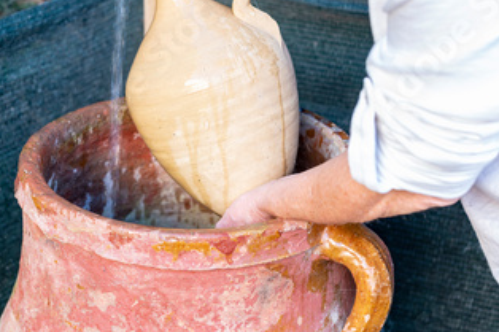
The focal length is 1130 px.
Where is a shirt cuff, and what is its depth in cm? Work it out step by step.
Position in the image: (412, 148)
Opposite edges: (350, 129), (482, 169)
Size in pixels = √((482 - 350)² + (169 - 129)²) = 138 px
Actual size ≈ 12.4 cm
Distance = focal length × actual size / size in pixels = 1130 × 12.4 / 138 = 101.5 cm
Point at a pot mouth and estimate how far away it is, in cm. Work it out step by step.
Position in the image: (150, 235)
Opposite edges: (16, 185), (309, 232)
Size in pixels = √((309 - 16)² + (232 - 185)²) = 297 px
Actual size ≈ 30.4 cm
Distance = focal length × actual size / size in pixels = 1130 × 30.4 / 297 = 115.7 cm
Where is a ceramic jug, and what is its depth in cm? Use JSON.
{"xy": [210, 72], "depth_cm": 125.9}
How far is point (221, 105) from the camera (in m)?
1.265
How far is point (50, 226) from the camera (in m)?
1.187
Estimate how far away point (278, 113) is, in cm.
129.5
